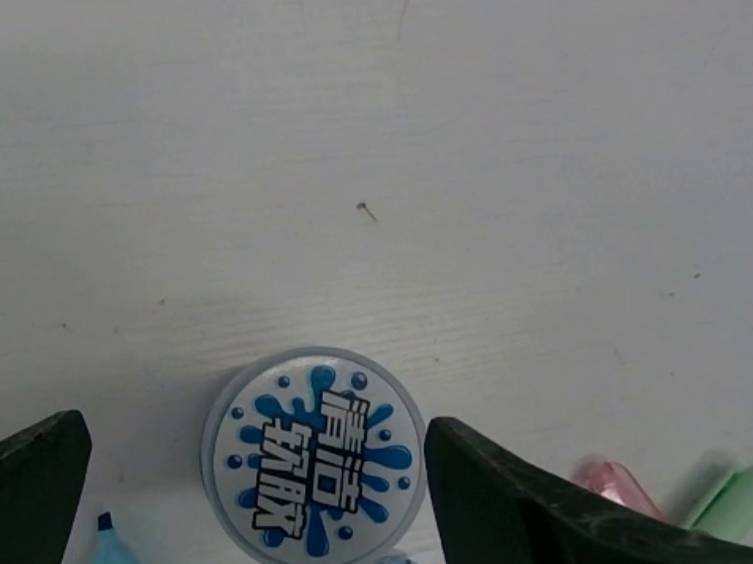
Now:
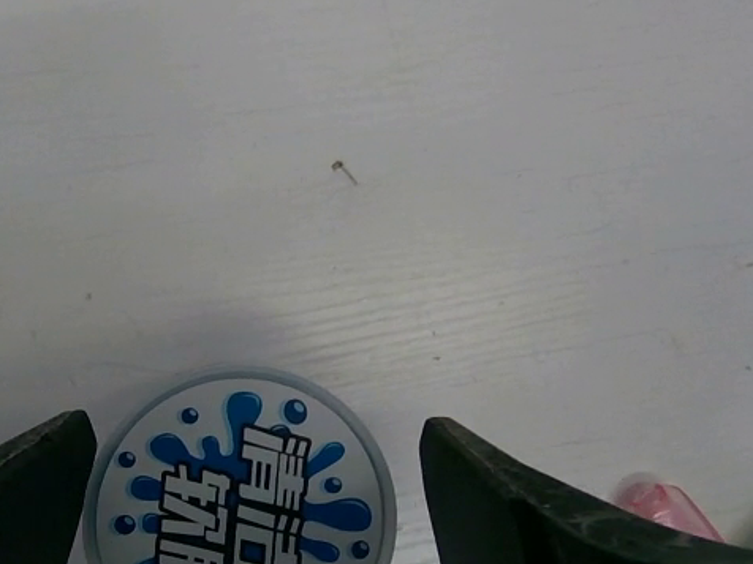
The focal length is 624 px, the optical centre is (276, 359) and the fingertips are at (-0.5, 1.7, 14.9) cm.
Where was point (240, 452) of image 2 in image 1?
[319, 409]
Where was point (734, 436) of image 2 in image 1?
[663, 426]
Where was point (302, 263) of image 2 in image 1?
[334, 281]
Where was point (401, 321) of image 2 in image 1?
[409, 330]
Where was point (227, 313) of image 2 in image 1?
[274, 318]
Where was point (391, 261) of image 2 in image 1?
[402, 282]
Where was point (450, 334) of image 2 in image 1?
[447, 341]
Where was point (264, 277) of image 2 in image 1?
[303, 291]
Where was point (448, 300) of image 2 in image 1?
[446, 315]
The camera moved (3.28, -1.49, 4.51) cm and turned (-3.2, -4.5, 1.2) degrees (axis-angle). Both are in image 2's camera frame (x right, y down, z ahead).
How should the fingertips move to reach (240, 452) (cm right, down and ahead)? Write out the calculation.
Same point in image 1: (319, 409)
Lens distortion: small
Corrected for the turn = (319, 409) rotated by (3.2, 4.5, -1.2) degrees = (369, 373)
Parallax in x = 369 − 240 = 129 px
Pixels from centre = 369 − 276 = 93 px
Depth = (focal length × move right − pixels from centre × move ahead) / parallax = (624 × 3.28 − 93 × 4.51) / 129 = (2046.72 − 419.43) / 129 = 1627.29 / 129 = 12.6 cm
Right of the camera = (x − centre x) × depth / focal length = (240 − 276) × 12.6 / 624 = -0.7 cm
Down from the camera = (y − centre y) × depth / focal length = (452 − 359) × 12.6 / 624 = 1.9 cm
From the fingertips = (right, down, depth) − fingertips = (-0.7, 1.9, 12.6) − (-0.5, 1.7, 14.9) = (-0.2, 0.2, -2.3) cm
Between the fingers? maybe
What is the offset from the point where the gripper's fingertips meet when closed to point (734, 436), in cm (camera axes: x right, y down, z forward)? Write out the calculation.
Same point in image 1: (663, 426)
Lens distortion: small
Corrected for the turn = (663, 426) rotated by (3.2, 4.5, -1.2) degrees = (734, 385)
Parallax in y = 385 − 436 = -51 px
Pixels from centre = 385 − 359 = 26 px
Depth = (focal length × move down − pixels from centre × move ahead) / parallax = (624 × (-1.49) − 26 × 4.51) / (-51) = (-929.76 − 117.26) / (-51) = -1047.02 / (-51) = 20.5 cm
Right of the camera ≈ 15.3 cm
Down from the camera ≈ 2.6 cm
From the fingertips = (right, down, depth) − fingertips = (15.3, 2.6, 20.5) − (-0.5, 1.7, 14.9) = (15.8, 0.9, 5.6) cm
Between the fingers? no
